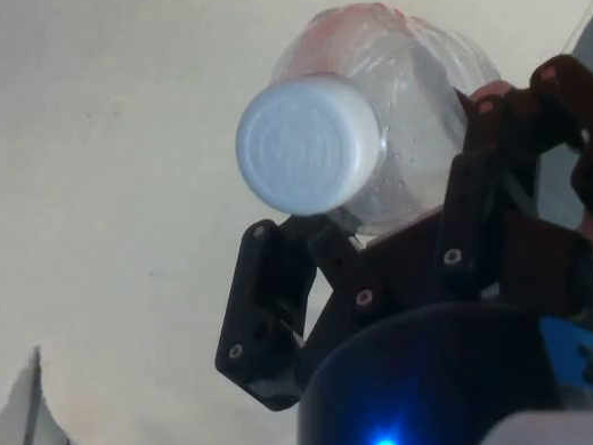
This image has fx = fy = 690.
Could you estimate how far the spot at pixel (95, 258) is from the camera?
20.2 inches
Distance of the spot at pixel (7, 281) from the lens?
19.2 inches
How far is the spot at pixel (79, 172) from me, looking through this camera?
18.0 inches
